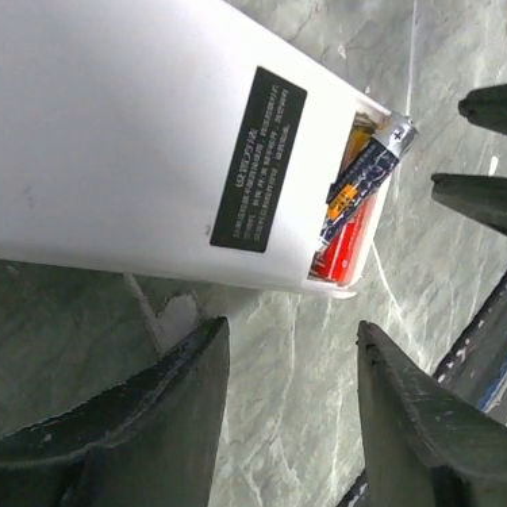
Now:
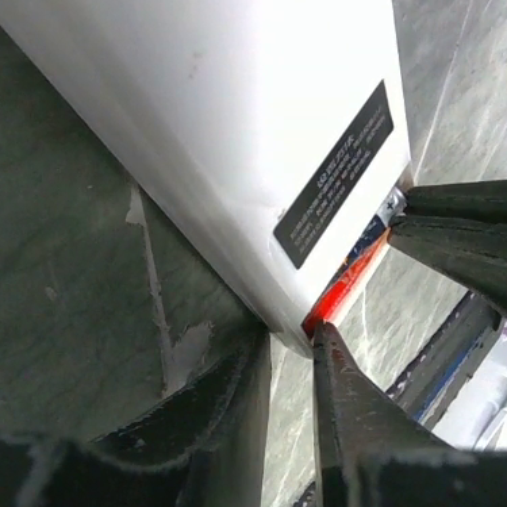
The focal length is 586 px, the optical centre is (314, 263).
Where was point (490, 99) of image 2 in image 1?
[480, 45]
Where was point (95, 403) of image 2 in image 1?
[87, 371]
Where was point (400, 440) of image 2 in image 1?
on the gripper
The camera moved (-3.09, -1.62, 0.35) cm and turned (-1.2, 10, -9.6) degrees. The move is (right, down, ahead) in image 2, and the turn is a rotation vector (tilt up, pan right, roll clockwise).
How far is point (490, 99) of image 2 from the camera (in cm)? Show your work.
Match in image 1: (480, 45)
Lens distortion: small
Without the rotation = (480, 45) rotated by (1.2, -10, 9.6) degrees = (408, 61)
Parallax in x = 408 - 490 = -82 px
Pixels from centre = 408 - 314 = 94 px
Depth = (focal length * move right - pixels from centre * move ahead) / parallax = (586 * (-3.09) - 94 * 0.35) / (-82) = (-1810.74 - 32.9) / (-82) = -1843.64 / (-82) = 22.5 cm
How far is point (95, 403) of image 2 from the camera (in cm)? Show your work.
Match in image 1: (87, 371)
Lens distortion: small
Without the rotation = (87, 371) rotated by (1.2, -10, 9.6) degrees = (-55, 316)
Parallax in x = -55 - 95 = -150 px
Pixels from centre = -55 - 314 = -369 px
Depth = (focal length * move right - pixels from centre * move ahead) / parallax = (586 * (-3.09) - (-369) * 0.35) / (-150) = (-1810.74 - (-129.15)) / (-150) = -1681.59 / (-150) = 11.2 cm
